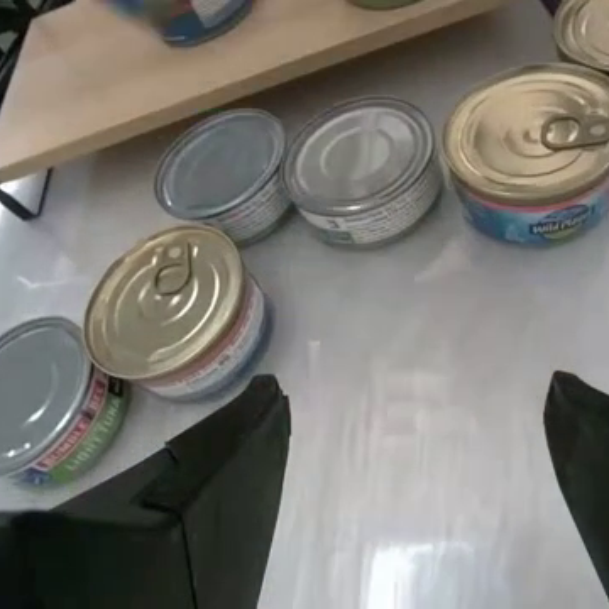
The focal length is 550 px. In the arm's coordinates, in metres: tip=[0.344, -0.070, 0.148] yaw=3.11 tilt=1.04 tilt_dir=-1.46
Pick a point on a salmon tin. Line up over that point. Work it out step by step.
Salmon tin: at (178, 312)
Going straight down, the gripper lands at: (476, 570)
Offset right in the image ≈ -0.127 m
Offset up in the image ≈ 0.112 m
Image right, in the arm's axes = (cos(yaw), sin(yaw)) = (cos(3.11), sin(3.11)) = (-1.000, 0.032)
Image up, in the arm's axes = (-sin(yaw), cos(yaw)) = (-0.032, -1.000)
Move = offset right * image right + offset up * image up = -0.127 * (-1.000, 0.032) + 0.112 * (-0.032, -1.000) = (0.123, -0.116) m
Target = tip + move = (0.344, -0.070) + (0.123, -0.116) = (0.467, -0.186) m
Length of the move = sqrt(0.123^2 + (-0.116)^2) = 0.169 m
Lined up before the move (within 0.02 m)? 0.169 >= 0.02, so no
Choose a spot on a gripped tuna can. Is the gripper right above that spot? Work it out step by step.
Gripped tuna can: at (362, 166)
Going straight down, the gripper lands at: (476, 570)
Offset right in the image ≈ -0.033 m
Offset up in the image ≈ 0.192 m
Image right, in the arm's axes = (cos(yaw), sin(yaw)) = (cos(3.11), sin(3.11)) = (-1.000, 0.032)
Image up, in the arm's axes = (-sin(yaw), cos(yaw)) = (-0.032, -1.000)
Move = offset right * image right + offset up * image up = -0.033 * (-1.000, 0.032) + 0.192 * (-0.032, -1.000) = (0.027, -0.193) m
Target = tip + move = (0.344, -0.070) + (0.027, -0.193) = (0.371, -0.263) m
Length of the move = sqrt(0.027^2 + (-0.193)^2) = 0.195 m
Lined up (within 0.02 m)? 0.195 >= 0.02, so no
